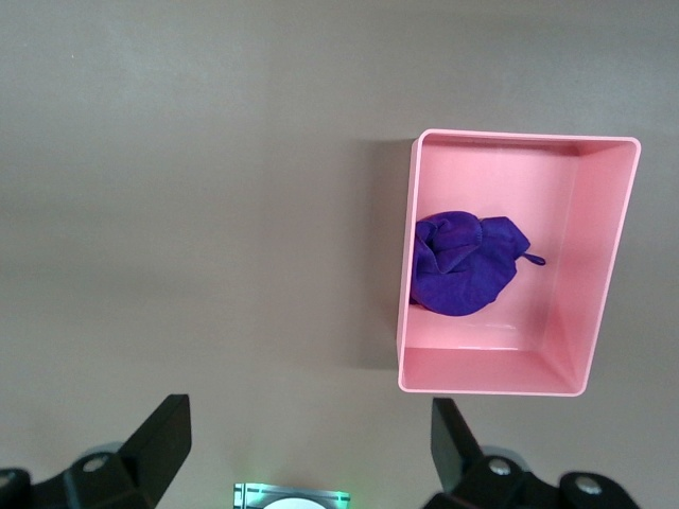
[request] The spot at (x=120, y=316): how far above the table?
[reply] 0.000 m.
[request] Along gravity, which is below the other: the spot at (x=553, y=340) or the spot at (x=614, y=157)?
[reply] The spot at (x=553, y=340).
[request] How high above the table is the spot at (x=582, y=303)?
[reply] 0.063 m.
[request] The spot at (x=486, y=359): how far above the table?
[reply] 0.026 m.
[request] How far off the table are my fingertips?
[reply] 0.412 m.
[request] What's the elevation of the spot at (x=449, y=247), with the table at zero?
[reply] 0.046 m.
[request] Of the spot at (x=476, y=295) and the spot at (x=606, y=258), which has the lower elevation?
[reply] The spot at (x=476, y=295).
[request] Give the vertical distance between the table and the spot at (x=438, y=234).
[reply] 0.037 m.
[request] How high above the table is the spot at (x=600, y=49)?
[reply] 0.000 m.
